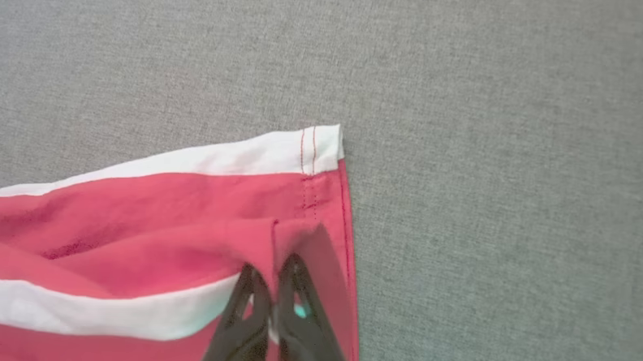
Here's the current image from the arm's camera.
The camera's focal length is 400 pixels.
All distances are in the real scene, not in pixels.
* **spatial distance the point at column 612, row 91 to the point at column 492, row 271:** 0.100 m.
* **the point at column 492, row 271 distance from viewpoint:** 0.181 m.
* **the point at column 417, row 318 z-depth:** 0.178 m.
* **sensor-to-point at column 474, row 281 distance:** 0.180 m.
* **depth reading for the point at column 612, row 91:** 0.202 m.
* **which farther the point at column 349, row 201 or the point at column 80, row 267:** The point at column 349, row 201.
